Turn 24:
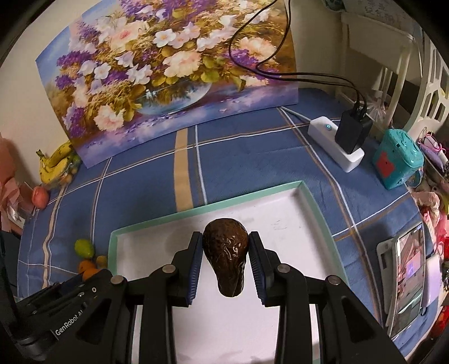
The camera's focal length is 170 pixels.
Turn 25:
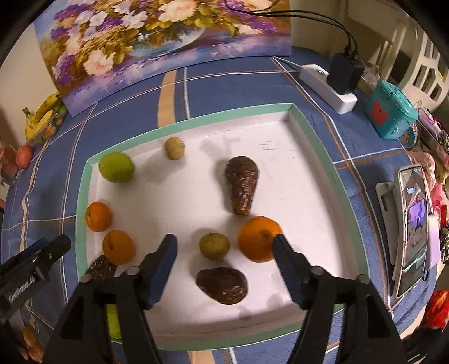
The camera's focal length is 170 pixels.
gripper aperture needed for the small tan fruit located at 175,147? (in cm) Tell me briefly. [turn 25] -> The true width of the small tan fruit located at 175,147 is 2.4 centimeters.
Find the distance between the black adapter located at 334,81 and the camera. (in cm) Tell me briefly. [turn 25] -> Along the camera's viewing axis, the black adapter located at 334,81 is 19.0 centimeters out.
